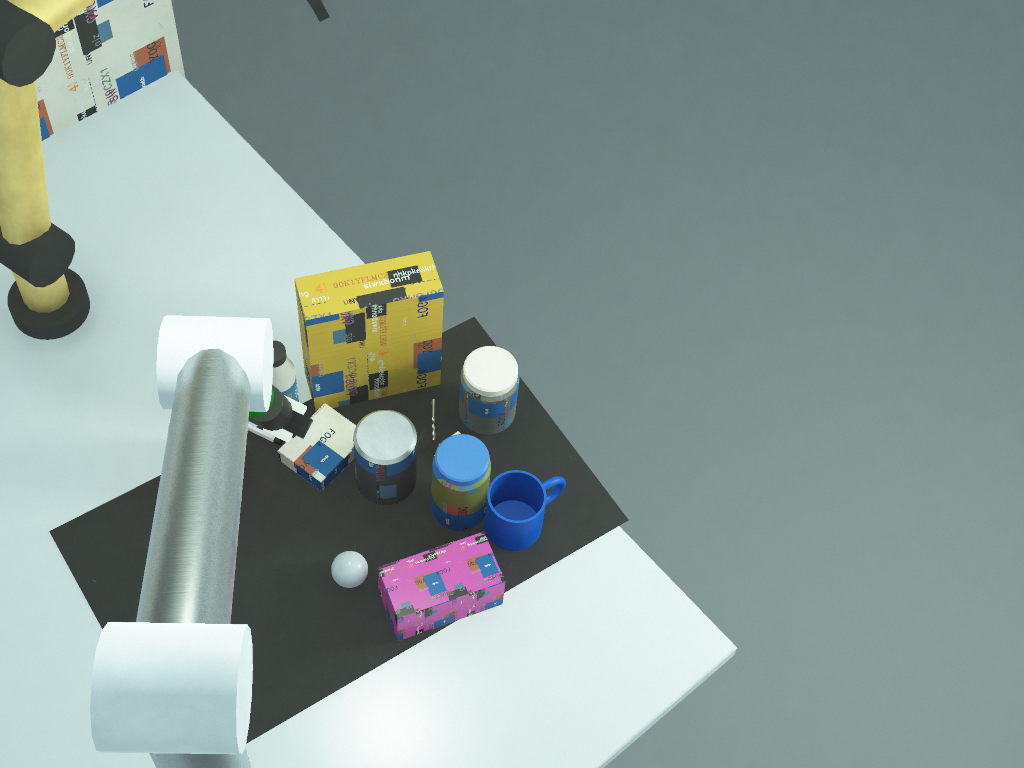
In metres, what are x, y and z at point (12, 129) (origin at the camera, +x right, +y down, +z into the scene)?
(-0.548, -0.279, 1.598)

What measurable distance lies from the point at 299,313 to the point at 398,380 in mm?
168

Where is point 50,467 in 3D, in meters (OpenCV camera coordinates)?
(-0.561, 0.101, 1.770)

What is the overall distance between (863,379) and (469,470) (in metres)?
1.21

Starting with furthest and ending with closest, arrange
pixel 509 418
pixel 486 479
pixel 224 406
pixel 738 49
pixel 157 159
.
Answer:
1. pixel 738 49
2. pixel 157 159
3. pixel 509 418
4. pixel 486 479
5. pixel 224 406

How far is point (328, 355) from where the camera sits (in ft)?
5.68

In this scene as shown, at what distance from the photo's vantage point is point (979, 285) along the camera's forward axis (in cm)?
277.7

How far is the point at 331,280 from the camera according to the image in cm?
168.8

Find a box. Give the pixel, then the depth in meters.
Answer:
(321, 448), 1.776 meters

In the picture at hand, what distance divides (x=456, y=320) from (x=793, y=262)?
659 millimetres

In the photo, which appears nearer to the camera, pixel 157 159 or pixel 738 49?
pixel 157 159

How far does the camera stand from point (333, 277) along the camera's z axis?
5.544 feet

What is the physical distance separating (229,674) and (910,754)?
1.60 meters

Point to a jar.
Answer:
(488, 390)

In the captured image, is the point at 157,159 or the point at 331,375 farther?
the point at 157,159

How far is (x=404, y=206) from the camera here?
2793 millimetres

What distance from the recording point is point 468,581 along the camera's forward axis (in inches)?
65.03

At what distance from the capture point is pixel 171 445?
1199mm

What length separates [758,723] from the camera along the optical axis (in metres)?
2.29
